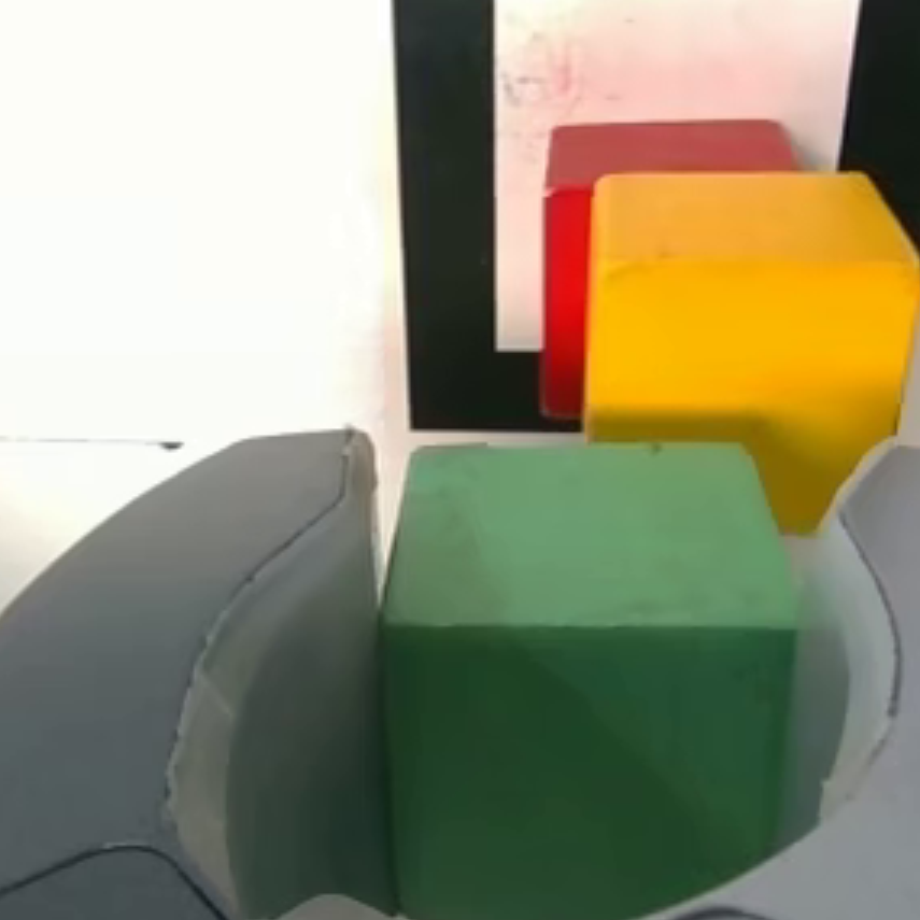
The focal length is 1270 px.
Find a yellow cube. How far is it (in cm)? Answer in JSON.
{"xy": [753, 314], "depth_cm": 15.6}
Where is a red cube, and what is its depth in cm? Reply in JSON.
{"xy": [624, 140], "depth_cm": 21.8}
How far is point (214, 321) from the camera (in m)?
0.258
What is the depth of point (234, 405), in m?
0.268
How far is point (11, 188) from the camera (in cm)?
24.9
